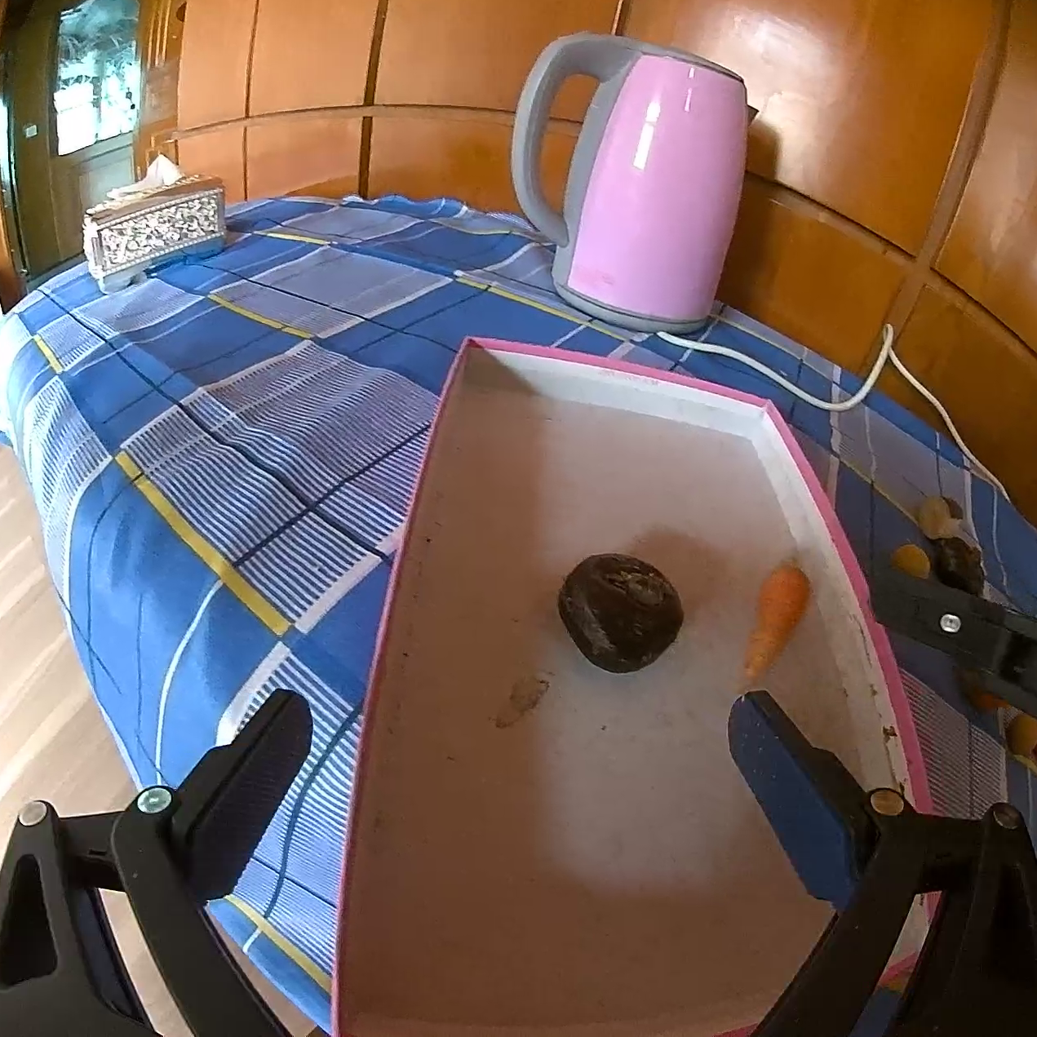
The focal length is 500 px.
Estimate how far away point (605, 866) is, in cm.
12.6
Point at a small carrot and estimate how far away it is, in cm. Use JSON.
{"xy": [777, 609], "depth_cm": 18.3}
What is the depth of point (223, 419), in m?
0.233
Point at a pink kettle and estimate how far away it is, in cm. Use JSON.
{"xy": [638, 197], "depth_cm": 29.7}
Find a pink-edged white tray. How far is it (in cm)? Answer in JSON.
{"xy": [821, 509], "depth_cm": 21.5}
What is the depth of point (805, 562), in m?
0.221
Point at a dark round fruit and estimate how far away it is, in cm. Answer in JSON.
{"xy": [619, 611], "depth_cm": 15.9}
